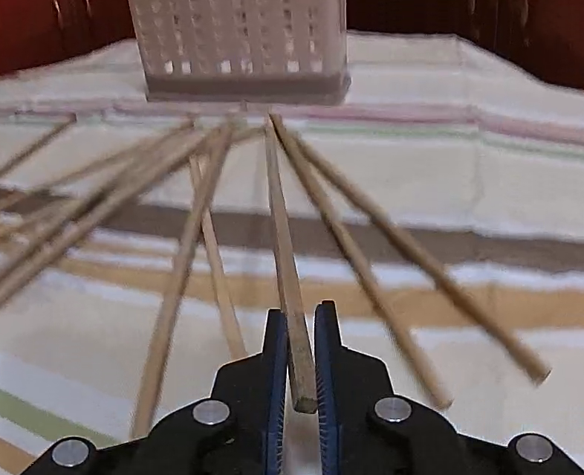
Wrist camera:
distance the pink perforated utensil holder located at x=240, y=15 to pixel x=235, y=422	31.7 cm
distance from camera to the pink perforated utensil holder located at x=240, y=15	32.0 cm
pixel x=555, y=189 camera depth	24.3 cm
